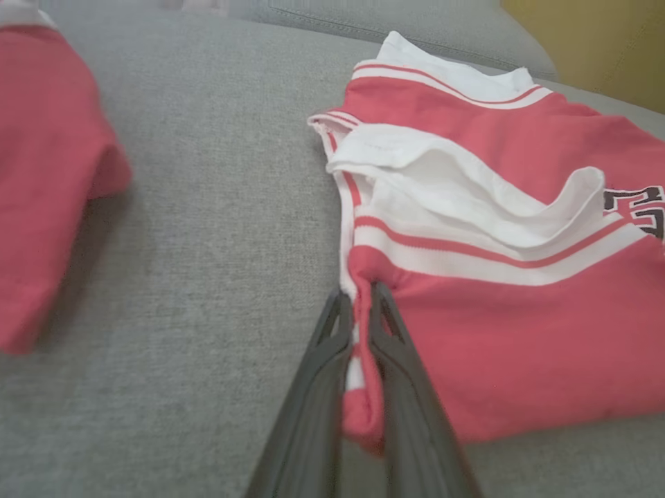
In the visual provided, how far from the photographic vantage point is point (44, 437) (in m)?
0.09

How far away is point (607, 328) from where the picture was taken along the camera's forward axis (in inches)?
4.88

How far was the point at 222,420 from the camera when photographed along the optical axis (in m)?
0.10

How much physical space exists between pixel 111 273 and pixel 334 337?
8.6 cm

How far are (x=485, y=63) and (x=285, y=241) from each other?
21.10 inches

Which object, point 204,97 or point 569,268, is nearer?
point 569,268

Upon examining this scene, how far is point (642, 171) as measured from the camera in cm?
20.9

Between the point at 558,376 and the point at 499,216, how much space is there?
0.07 m

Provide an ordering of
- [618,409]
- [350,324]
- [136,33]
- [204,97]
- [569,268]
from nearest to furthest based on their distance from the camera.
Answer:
[350,324] < [618,409] < [569,268] < [204,97] < [136,33]

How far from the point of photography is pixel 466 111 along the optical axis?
21.9 centimetres

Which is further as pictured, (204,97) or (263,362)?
(204,97)

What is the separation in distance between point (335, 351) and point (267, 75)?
8.03 inches

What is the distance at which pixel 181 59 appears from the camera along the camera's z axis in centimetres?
22.0

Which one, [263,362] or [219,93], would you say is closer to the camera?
[263,362]

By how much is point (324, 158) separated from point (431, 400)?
138mm

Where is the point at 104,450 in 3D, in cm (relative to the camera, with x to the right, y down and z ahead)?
(-6.2, 5.4, 9.1)

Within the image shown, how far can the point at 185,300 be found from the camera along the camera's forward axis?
118 millimetres

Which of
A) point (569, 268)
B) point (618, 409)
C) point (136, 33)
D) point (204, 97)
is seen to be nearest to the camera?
point (618, 409)

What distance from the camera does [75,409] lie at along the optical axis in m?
0.10

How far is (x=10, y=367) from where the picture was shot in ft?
0.32

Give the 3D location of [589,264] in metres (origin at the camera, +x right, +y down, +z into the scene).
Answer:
(0.114, 0.007, 0.140)

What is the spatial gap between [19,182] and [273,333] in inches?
3.28

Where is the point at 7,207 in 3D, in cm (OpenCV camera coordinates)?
(-8.8, -1.1, 9.5)
